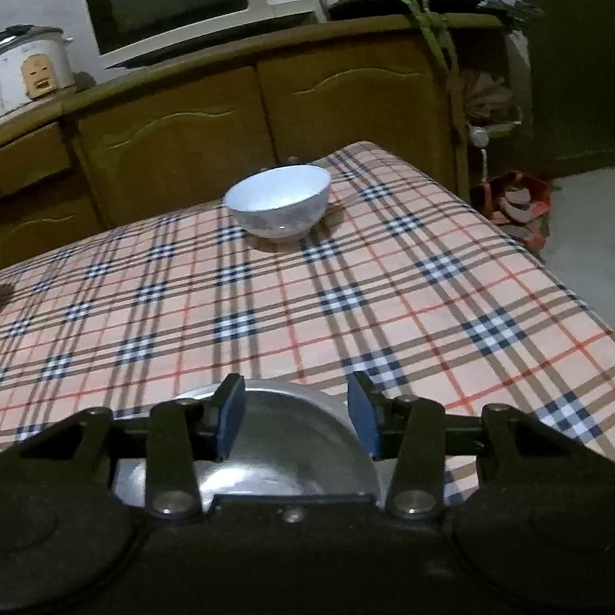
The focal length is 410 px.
Prompt: Is a small leftward camera yaw a good way to centre the rice cooker?
A. yes
B. no
Response: A

Prompt: Taking max over x of the image's centre point and the rice cooker, which would be picked, the centre or the object?
A. the object
B. the centre
Response: B

